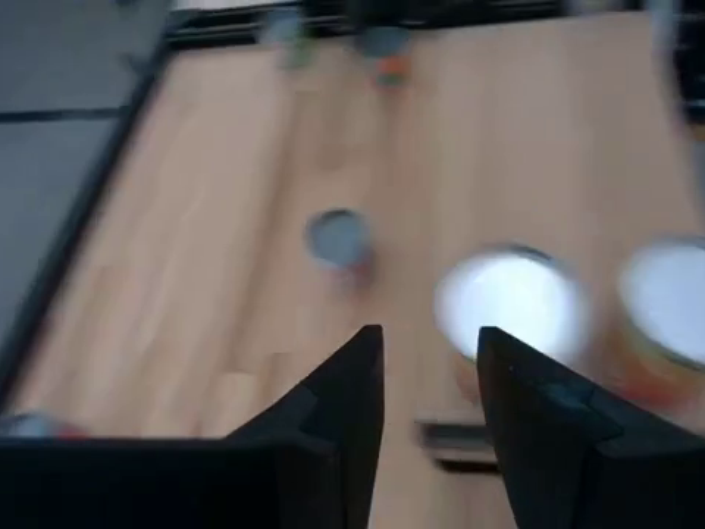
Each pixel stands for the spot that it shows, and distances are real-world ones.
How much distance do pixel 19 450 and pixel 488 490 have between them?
1.450 feet

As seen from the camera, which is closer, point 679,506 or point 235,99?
point 679,506

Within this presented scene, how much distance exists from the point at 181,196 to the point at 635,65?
1.817ft

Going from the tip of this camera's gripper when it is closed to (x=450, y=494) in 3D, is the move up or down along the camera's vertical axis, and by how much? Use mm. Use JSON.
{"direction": "down", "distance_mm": 186}

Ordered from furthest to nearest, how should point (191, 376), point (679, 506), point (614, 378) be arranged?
point (191, 376) > point (614, 378) > point (679, 506)

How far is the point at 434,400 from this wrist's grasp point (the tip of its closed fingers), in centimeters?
37.3

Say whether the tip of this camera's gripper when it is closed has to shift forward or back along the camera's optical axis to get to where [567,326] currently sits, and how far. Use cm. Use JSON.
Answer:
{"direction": "forward", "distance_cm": 11.7}

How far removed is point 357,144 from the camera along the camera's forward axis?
63.8 cm

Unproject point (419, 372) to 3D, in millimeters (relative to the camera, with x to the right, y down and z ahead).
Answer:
(68, 109, 475)

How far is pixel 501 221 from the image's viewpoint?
14.48 inches

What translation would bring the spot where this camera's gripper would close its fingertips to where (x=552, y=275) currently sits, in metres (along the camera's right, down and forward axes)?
(0.084, -0.014, 0.130)

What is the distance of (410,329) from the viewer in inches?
19.64

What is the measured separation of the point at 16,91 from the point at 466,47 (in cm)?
272.1

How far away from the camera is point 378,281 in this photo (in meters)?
0.534

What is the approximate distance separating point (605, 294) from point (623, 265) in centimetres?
2.8

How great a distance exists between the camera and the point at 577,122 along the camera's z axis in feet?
1.292

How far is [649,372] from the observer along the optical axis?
0.235 m

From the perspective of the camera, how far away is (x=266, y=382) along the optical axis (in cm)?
50.6

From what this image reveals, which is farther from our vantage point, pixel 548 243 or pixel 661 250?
pixel 548 243

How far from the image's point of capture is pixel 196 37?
2.654 feet

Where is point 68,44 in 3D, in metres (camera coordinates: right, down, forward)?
(-1.453, -1.128, 2.567)

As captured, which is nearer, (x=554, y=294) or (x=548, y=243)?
(x=554, y=294)

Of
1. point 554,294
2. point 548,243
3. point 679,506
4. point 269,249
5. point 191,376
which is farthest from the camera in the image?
point 269,249

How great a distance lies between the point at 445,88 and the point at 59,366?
525mm

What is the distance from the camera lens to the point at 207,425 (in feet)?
1.633

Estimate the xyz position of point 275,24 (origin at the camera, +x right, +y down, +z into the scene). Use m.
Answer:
(-0.113, -0.358, 0.721)

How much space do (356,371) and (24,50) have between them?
128.64 inches
